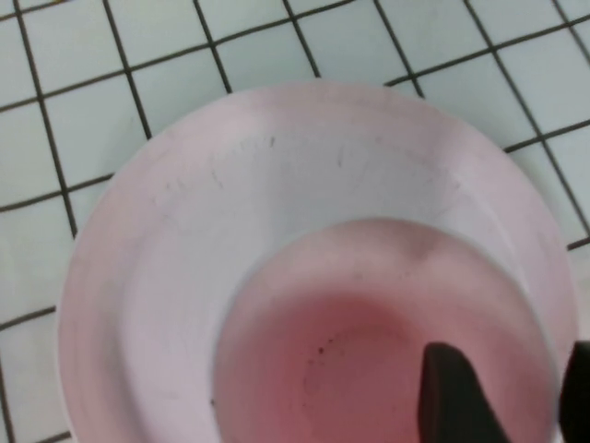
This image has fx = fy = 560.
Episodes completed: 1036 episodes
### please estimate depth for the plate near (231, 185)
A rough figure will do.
I'd estimate 10 in.

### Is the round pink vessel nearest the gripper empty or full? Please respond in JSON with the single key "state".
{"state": "empty"}

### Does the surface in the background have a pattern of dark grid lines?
Yes, it does.

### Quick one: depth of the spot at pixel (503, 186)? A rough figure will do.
It's about 10 in away.

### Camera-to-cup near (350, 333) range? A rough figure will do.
9 in or so.

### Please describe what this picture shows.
The picture shows a pink, cup-like vessel above a pale pink plate on a white surface with dark grid lines, with dark gripper fingers visible at the lower right.

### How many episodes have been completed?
A total of 1036 episodes have been completed.

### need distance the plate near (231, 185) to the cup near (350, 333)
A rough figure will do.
Looks like 3 in.

